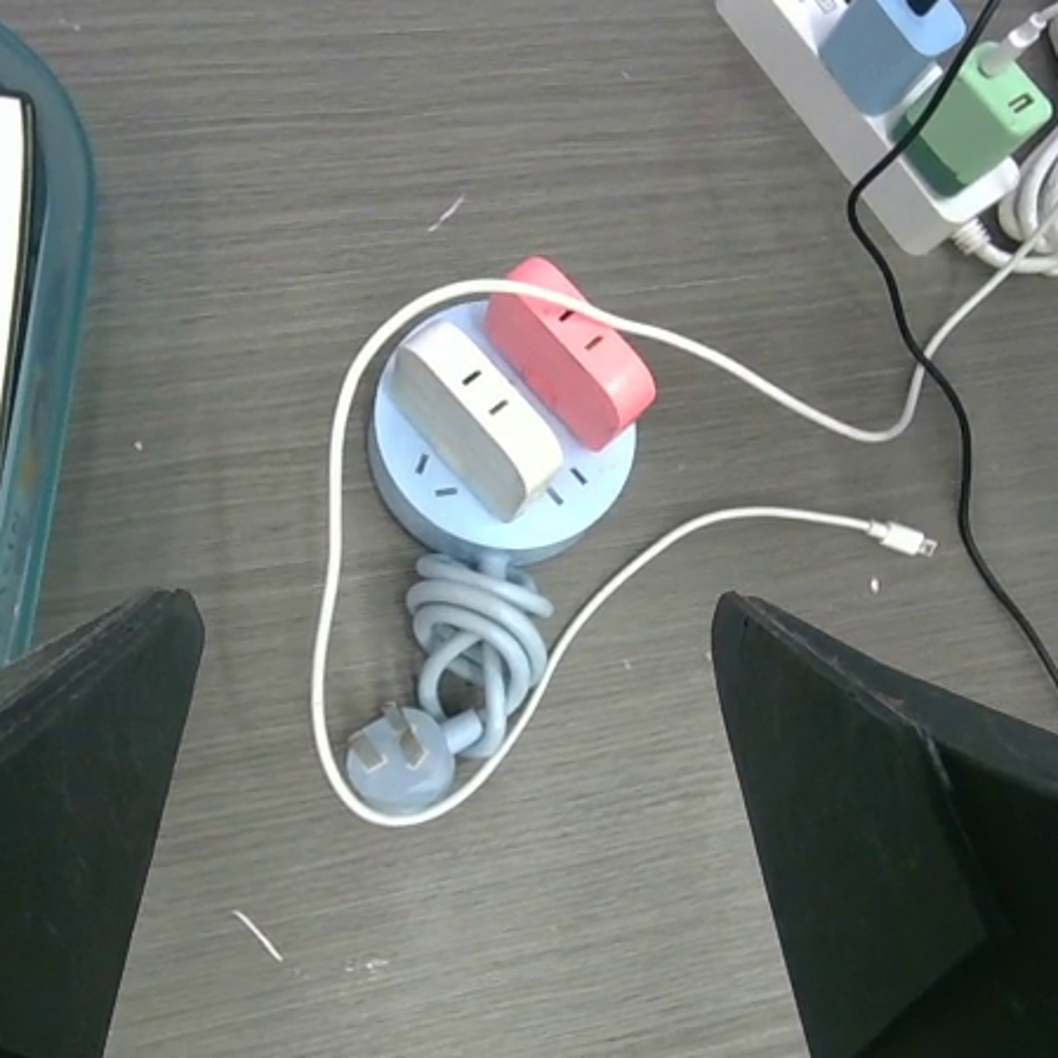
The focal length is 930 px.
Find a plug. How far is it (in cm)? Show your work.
Location: (448, 387)
Edge pixels: (405, 340), (541, 493)
Size in the image = √((541 - 405)² + (493 - 340)²) = 205 px
Actual size ≈ 6.4 cm
Distance = focal length × actual size / size in the image = 930 × 6.4 / 205 = 29.0 cm
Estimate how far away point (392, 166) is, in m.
0.40
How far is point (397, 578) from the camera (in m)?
0.36
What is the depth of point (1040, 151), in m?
0.43
